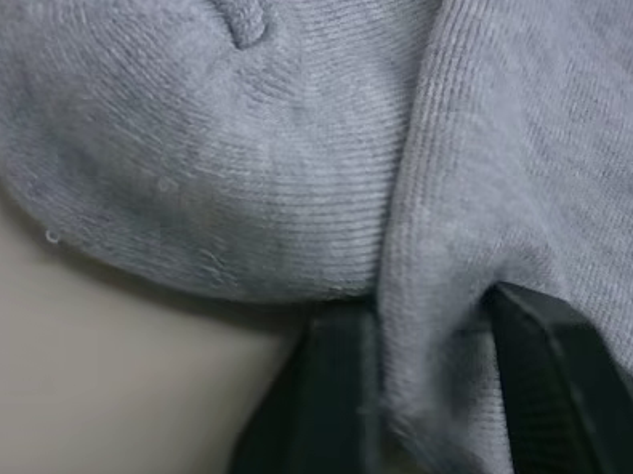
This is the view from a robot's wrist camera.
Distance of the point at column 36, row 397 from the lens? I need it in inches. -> 3.2 inches
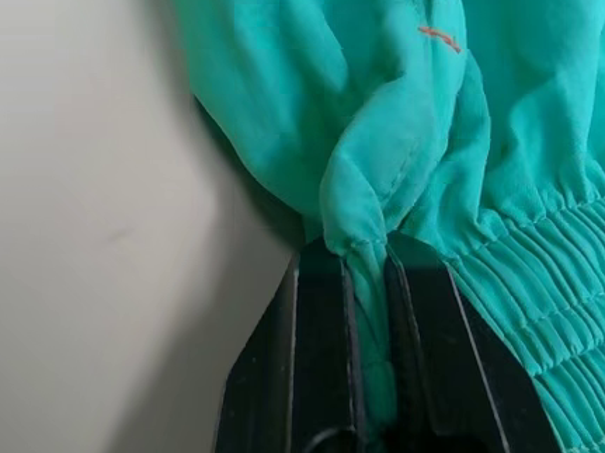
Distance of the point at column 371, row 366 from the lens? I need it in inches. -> 2.8 inches
